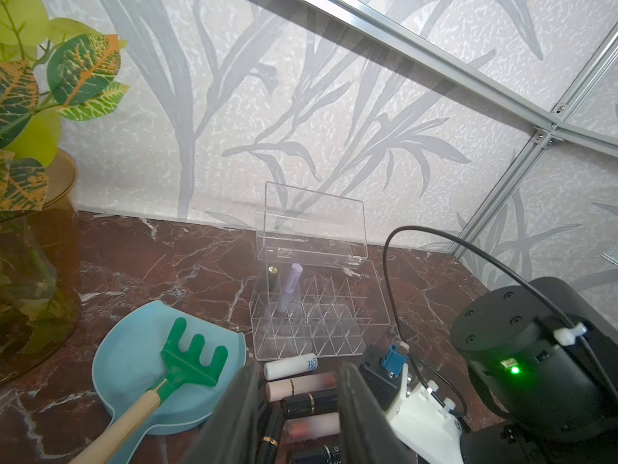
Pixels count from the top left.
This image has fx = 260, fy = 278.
If the arm picks up the green rake and sets it down on the lilac lipstick, is its sideways motion in the image rightward?
Yes.
Measuring horizontal pixel position from the image's left edge, is the lilac lipstick nearer to that edge than the blue dustpan?
No.
Compared with the spot now at the image centre, does the green rake slip out of the picture later or earlier when the camera turns left?
Later.
